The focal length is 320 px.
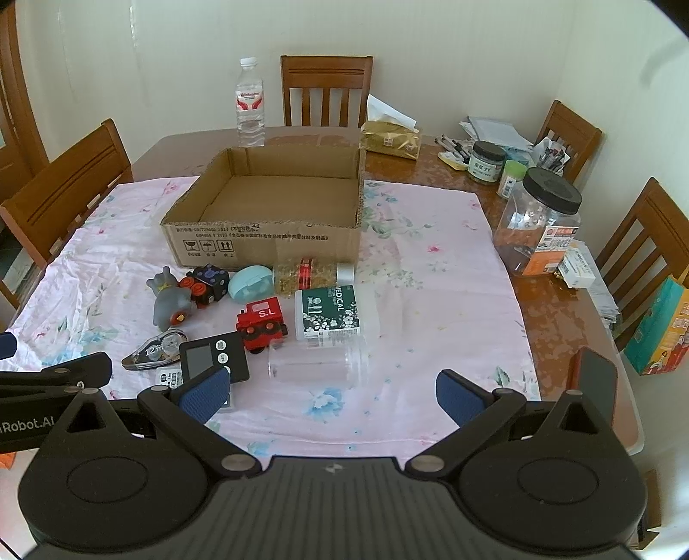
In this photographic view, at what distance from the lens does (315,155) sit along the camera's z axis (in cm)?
52.8

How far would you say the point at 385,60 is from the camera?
1.097 meters

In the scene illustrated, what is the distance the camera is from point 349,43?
1.047m

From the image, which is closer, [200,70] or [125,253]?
[125,253]

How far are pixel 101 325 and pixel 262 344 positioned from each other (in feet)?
0.767

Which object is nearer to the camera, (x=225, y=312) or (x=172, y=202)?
(x=225, y=312)

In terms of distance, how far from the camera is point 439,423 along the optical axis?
28.4 centimetres

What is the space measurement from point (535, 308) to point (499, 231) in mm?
135

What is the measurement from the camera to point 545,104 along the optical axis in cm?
112.1

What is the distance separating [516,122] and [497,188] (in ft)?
3.488

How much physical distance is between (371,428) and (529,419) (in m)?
0.226

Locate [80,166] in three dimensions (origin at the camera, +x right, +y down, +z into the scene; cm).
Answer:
(-60.3, -30.8, 54.1)

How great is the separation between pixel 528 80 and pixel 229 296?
1612 millimetres

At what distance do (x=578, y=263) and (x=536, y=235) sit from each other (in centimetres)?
11.4

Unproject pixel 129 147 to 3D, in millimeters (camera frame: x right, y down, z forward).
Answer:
(-1145, -829, 1393)

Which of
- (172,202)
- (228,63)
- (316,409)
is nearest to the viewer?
(316,409)

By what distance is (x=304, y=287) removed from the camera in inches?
14.04

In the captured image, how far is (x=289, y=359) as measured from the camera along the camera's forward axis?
33.0cm

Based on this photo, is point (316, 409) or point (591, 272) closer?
point (316, 409)

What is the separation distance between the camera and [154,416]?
70 mm

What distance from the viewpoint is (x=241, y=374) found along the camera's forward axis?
29.6 cm

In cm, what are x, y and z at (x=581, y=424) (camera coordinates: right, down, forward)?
(6.9, 3.6, 6.4)

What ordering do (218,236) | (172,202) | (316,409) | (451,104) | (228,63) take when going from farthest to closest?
(451,104) > (228,63) > (172,202) > (218,236) > (316,409)
